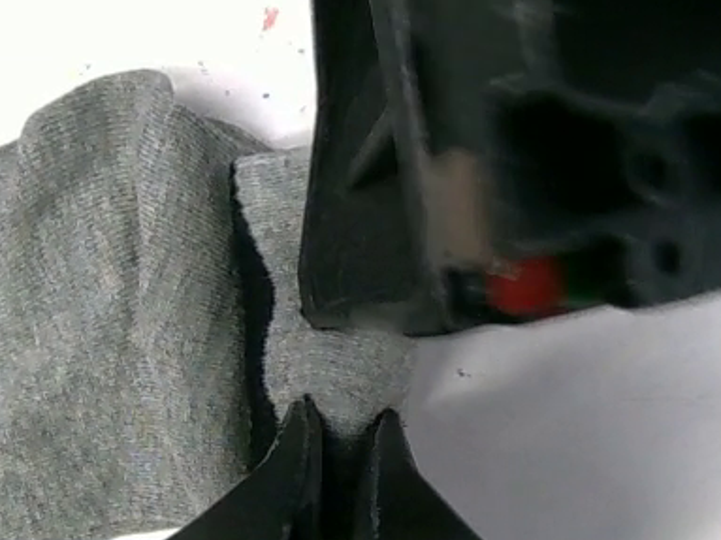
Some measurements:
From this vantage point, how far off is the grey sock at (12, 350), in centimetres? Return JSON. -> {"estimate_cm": 16.5}
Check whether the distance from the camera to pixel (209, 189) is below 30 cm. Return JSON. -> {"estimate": true}
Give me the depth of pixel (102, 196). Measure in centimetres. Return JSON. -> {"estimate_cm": 16.9}
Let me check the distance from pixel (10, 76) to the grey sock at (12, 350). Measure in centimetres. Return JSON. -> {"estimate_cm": 6.3}
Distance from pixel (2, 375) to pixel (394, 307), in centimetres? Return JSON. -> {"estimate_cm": 10.6}
